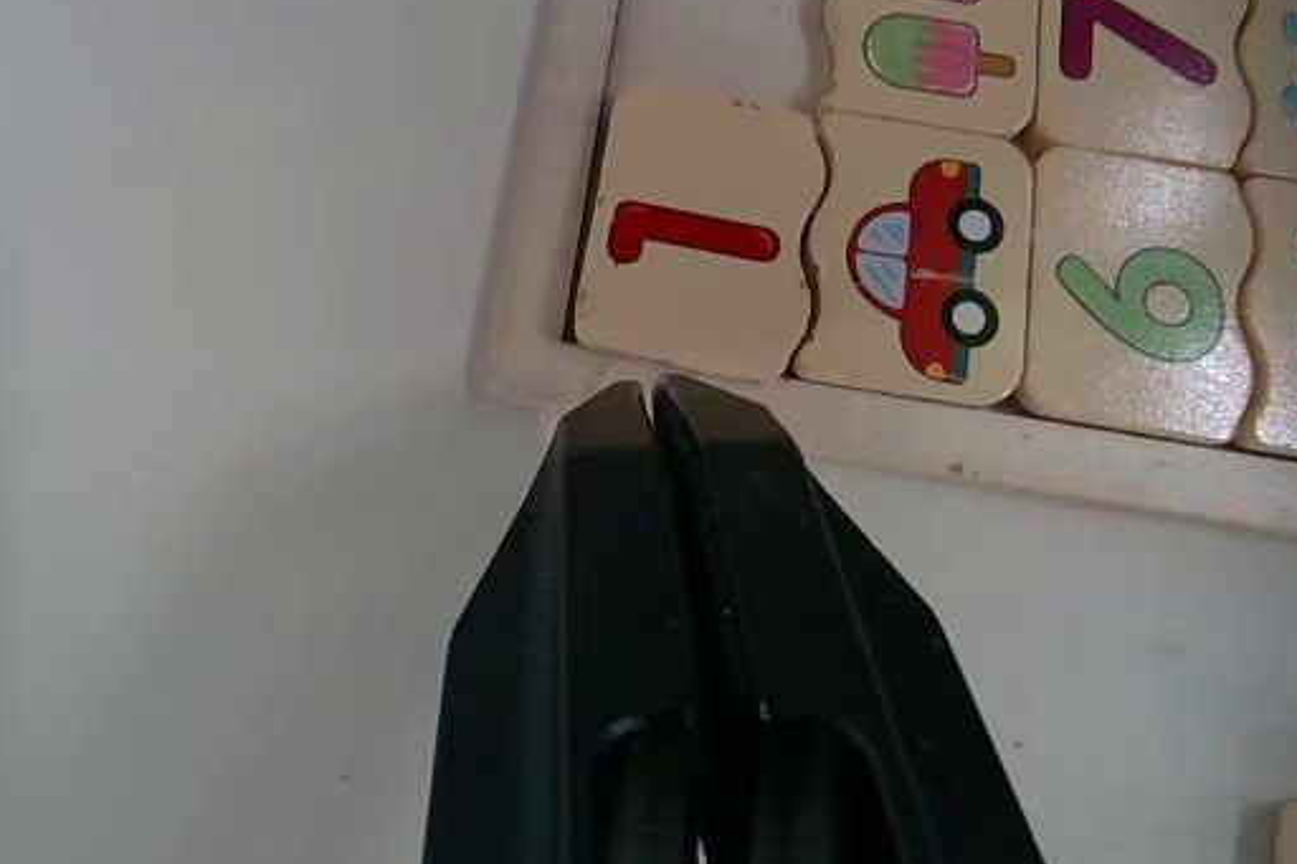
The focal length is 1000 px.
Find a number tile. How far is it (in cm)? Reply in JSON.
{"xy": [1141, 247], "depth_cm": 12.3}
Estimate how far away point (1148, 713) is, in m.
0.114
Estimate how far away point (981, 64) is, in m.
0.129
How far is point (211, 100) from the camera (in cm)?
13.1
